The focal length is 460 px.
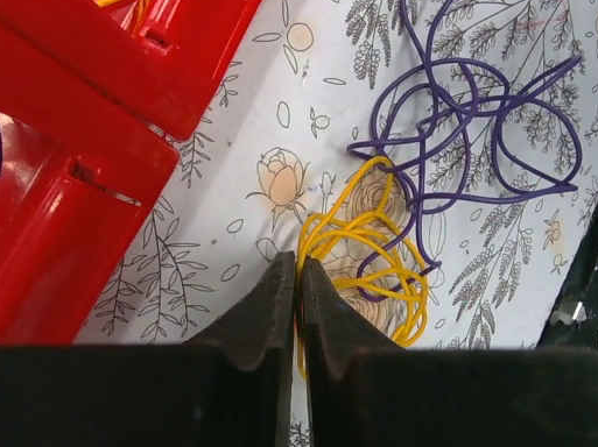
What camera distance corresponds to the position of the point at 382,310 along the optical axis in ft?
0.581

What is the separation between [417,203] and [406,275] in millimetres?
28

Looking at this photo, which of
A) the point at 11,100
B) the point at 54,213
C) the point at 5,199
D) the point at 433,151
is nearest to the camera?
the point at 11,100

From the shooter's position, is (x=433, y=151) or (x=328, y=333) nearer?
(x=328, y=333)

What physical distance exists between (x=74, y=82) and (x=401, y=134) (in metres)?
0.121

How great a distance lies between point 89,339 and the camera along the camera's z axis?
0.451 feet

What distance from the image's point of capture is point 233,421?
0.053 m

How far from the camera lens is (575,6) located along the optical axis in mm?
191

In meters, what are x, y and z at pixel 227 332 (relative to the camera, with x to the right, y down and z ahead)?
(-0.013, 0.020, 0.085)

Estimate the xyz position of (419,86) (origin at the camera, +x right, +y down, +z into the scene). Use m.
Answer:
(0.044, -0.051, 0.167)

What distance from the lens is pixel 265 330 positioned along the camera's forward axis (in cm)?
8.8

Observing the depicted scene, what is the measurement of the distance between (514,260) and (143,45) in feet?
0.584

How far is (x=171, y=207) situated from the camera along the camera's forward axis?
5.52 inches

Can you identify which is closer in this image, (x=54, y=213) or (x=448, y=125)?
(x=54, y=213)

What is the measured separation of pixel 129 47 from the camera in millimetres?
79

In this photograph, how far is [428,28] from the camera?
0.541 feet

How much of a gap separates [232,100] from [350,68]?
4.3 cm
